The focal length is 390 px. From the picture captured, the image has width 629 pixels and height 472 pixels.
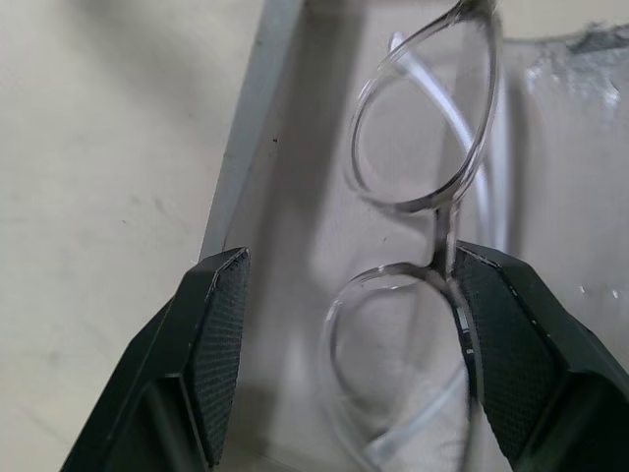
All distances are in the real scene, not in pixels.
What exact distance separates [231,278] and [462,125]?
0.08 m

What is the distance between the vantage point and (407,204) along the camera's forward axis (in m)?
0.11

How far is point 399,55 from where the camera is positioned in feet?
0.40

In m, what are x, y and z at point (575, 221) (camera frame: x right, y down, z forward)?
(0.072, -0.004, 0.102)

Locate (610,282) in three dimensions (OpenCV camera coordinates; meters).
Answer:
(0.081, 0.012, 0.102)

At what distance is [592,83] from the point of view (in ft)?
0.35

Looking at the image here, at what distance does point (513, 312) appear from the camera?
70mm

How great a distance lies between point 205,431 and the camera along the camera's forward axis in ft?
0.21

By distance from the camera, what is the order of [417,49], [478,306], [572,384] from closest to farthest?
[572,384]
[478,306]
[417,49]

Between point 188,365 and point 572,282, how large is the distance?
0.328 feet

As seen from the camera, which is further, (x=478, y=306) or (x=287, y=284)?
(x=287, y=284)

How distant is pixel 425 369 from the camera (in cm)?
11.0

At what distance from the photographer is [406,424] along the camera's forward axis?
10.7 centimetres

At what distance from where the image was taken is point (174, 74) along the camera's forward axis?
13.9 cm

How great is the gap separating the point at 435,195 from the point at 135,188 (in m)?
0.10

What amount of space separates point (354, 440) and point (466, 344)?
0.04 m
